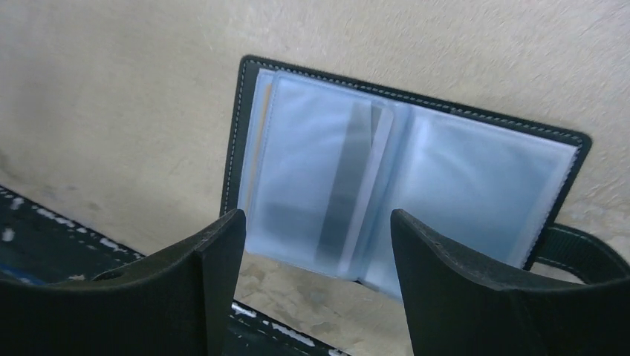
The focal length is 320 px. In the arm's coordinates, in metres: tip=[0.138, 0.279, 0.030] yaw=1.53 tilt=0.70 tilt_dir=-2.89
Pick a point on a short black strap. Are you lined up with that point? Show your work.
Short black strap: pixel (571, 251)
Going straight down, the gripper lands at: (324, 206)
Error right in the picture ≈ 0.117 m
Error up in the picture ≈ -0.015 m
Picture right, in the arm's axes = (cos(yaw), sin(yaw)) = (cos(1.53), sin(1.53)) = (0.041, 0.999)
Picture up, in the arm's axes = (-sin(yaw), cos(yaw)) = (-0.999, 0.041)
Move = error right × picture right + error up × picture up = 0.117 × (0.041, 0.999) + (-0.015) × (-0.999, 0.041) = (0.020, 0.116) m
Target = tip + move = (0.138, 0.279) + (0.020, 0.116) = (0.158, 0.395) m
Distance to move = √(0.020² + 0.116²) = 0.118 m
Lined up (within 0.02 m)? 0.118 ≥ 0.02, so no
